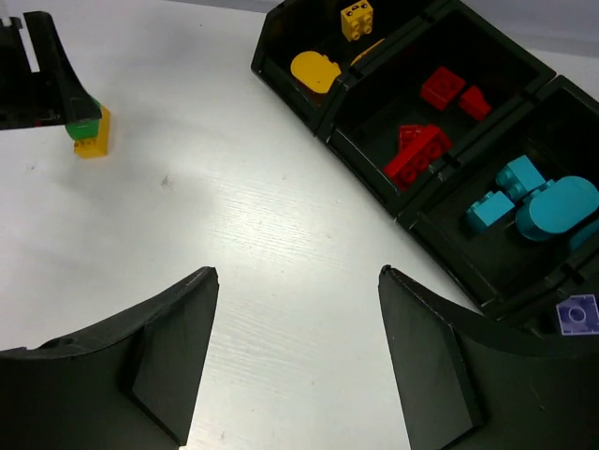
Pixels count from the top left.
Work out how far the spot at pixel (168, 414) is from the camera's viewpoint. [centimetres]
9.6 cm
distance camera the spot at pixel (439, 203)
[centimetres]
36.8 cm
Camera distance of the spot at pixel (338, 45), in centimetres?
44.6 cm
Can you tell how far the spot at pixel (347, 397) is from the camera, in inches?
13.2 in
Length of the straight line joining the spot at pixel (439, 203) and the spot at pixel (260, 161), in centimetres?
19.7 cm
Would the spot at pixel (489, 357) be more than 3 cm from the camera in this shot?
Yes
